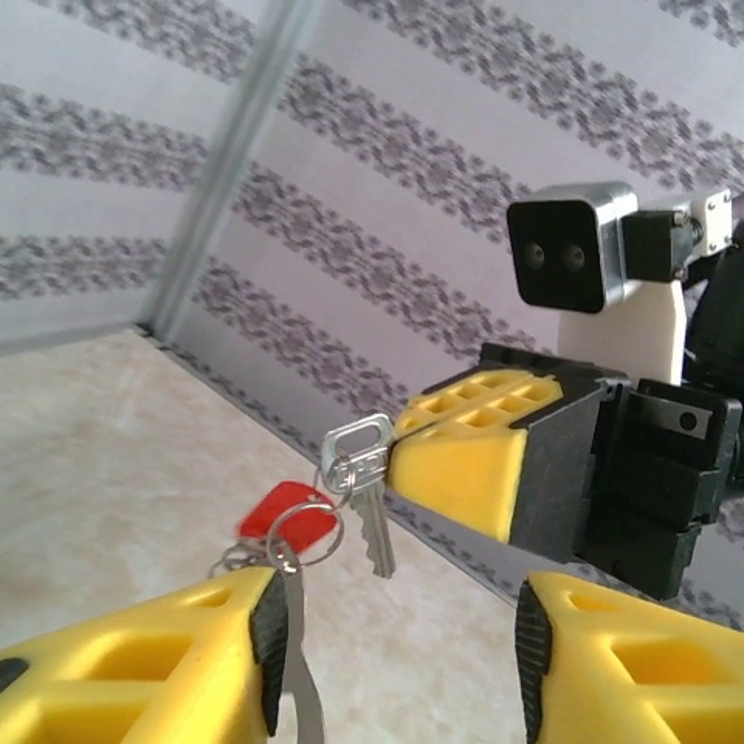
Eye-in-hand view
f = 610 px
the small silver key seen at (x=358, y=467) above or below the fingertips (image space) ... above
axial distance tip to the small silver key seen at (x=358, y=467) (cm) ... 7.7
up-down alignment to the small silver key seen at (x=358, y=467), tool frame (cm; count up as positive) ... -2.8
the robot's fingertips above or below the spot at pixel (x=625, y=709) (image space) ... above
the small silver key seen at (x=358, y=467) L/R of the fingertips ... left
